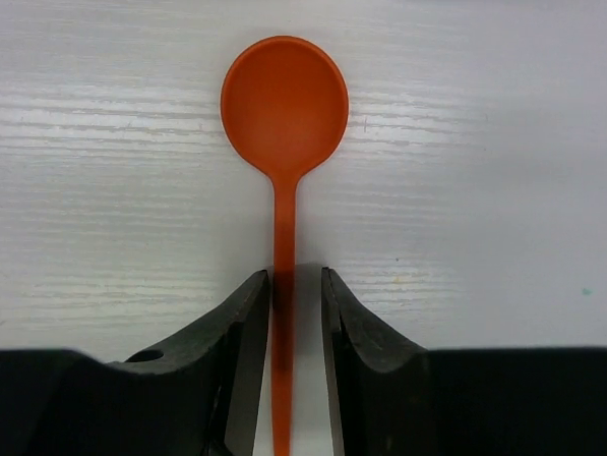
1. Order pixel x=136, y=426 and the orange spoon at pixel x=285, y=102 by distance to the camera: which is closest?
Pixel x=136, y=426.
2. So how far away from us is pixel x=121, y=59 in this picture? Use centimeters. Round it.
13 cm.
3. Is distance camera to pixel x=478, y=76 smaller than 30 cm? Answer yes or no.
Yes.
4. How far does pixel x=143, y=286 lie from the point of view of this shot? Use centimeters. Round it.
15 cm.
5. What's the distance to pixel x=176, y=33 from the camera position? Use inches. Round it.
5 in.
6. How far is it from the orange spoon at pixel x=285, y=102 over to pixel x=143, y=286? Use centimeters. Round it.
8 cm.
